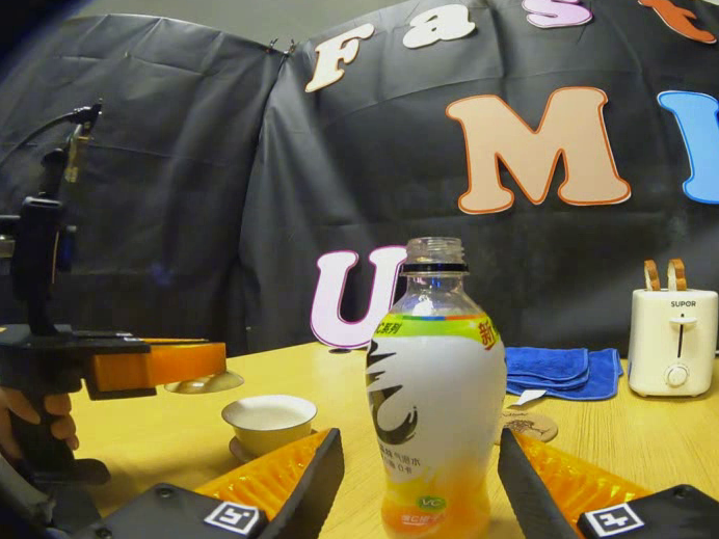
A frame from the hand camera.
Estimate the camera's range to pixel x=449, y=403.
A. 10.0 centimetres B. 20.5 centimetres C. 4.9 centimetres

A. 10.0 centimetres

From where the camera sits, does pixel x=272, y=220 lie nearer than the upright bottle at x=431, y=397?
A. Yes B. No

B. No

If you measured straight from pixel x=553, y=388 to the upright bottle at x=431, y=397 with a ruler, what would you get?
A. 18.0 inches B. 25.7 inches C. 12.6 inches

C. 12.6 inches

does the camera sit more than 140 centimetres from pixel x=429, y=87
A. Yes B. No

B. No

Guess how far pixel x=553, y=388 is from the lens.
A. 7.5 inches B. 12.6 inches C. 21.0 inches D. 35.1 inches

B. 12.6 inches

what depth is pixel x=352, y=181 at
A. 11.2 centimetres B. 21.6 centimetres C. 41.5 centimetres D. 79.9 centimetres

D. 79.9 centimetres

